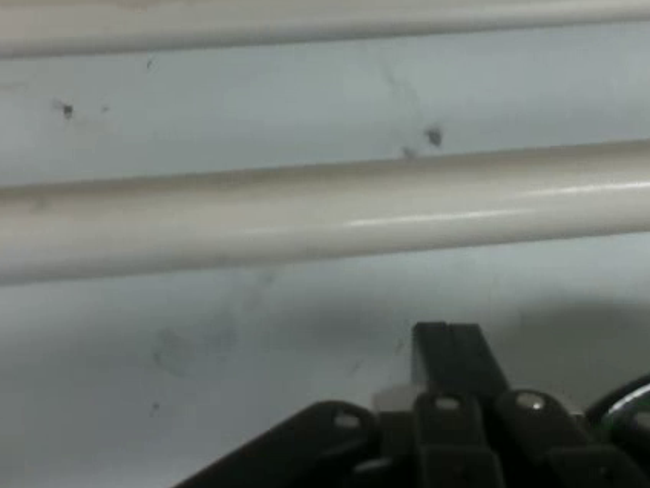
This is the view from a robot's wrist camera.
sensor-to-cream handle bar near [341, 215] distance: 0.189 m
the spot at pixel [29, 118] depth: 0.305 m
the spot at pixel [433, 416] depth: 0.132 m
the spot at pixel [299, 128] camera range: 0.311 m
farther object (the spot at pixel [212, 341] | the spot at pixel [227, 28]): the spot at pixel [212, 341]
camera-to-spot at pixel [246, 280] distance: 0.290 m
